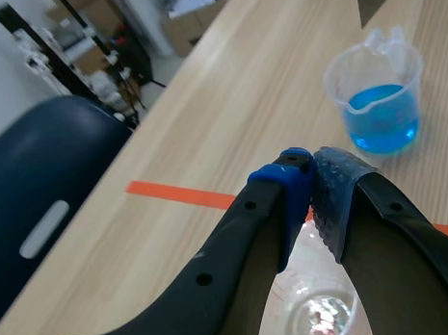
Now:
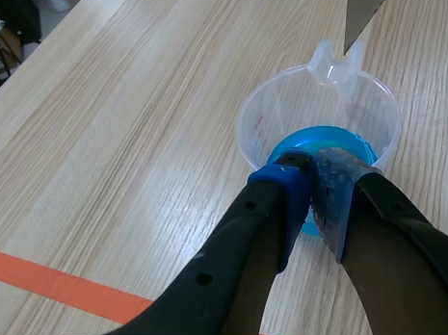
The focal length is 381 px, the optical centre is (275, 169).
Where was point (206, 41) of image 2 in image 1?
[296, 48]
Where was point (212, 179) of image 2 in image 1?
[307, 132]
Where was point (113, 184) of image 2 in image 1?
[242, 142]
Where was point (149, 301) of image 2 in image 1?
hidden
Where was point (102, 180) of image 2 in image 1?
[235, 141]
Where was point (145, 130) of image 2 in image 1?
[260, 109]
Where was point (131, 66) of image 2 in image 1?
[245, 72]
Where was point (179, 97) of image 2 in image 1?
[280, 86]
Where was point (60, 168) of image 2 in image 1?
[206, 138]
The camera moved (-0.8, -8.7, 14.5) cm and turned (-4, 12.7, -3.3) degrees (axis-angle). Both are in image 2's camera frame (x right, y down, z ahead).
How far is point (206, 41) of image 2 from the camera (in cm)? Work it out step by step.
Match in image 1: (296, 48)
Lens distortion: small
Without the rotation = (296, 48) rotated by (4, -12.7, 3.3) degrees = (218, 15)
Disparity in y = 15 - 41 = -26 px
Pixels from centre = 15 - 169 = -154 px
Depth = (focal length × move down - pixels from centre × move ahead) / disparity = (381 × (-8.7) - (-154) × 14.5) / (-26) = (-3314.7 - (-2233)) / (-26) = -1081.7 / (-26) = 41.6 cm
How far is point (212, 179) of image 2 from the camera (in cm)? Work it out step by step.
Match in image 1: (307, 132)
Lens distortion: small
Without the rotation = (307, 132) rotated by (4, -12.7, 3.3) degrees = (225, 104)
Disparity in y = 104 - 179 = -75 px
Pixels from centre = 104 - 169 = -65 px
Depth = (focal length × move down - pixels from centre × move ahead) / disparity = (381 × (-8.7) - (-65) × 14.5) / (-75) = (-3314.7 - (-942.5)) / (-75) = -2372.2 / (-75) = 31.6 cm
